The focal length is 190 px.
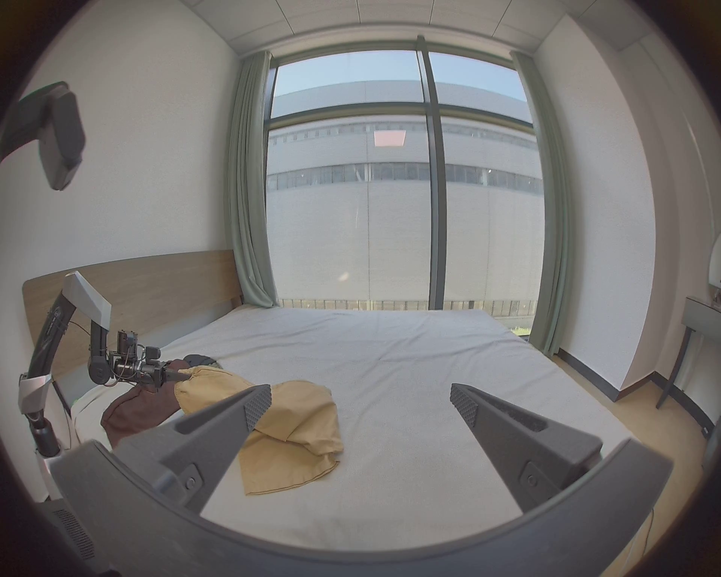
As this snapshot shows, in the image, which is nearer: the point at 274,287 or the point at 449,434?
the point at 449,434

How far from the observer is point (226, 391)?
37.2cm

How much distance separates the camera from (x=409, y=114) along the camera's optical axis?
1252 millimetres

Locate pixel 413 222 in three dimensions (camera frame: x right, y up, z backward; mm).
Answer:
(411, 511, -1436)

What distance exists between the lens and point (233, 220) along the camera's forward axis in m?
1.30

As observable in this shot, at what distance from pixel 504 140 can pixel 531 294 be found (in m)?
1.33

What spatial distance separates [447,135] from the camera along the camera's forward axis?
1.20 meters

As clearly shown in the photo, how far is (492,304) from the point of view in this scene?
4.531ft

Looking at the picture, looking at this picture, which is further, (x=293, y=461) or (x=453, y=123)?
(x=453, y=123)

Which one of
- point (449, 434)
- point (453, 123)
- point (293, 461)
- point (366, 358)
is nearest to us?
point (293, 461)

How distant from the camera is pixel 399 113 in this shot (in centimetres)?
124.6

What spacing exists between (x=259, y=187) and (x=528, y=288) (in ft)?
7.61

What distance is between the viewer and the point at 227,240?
139.7 cm

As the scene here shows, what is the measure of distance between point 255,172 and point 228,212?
0.39 meters

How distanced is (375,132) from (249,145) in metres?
1.02

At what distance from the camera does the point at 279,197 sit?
4.794 ft

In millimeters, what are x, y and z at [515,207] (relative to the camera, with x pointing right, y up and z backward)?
(1232, 644, -1223)

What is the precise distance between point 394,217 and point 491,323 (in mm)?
1019

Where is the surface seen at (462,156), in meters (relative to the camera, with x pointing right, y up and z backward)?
(0.790, 1.022, -1.210)

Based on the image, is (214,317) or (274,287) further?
(274,287)

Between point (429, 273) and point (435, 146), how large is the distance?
97.2cm

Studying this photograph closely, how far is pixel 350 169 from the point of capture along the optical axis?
139.2cm

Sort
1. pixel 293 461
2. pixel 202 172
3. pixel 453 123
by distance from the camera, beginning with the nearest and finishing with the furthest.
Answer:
pixel 293 461 < pixel 202 172 < pixel 453 123
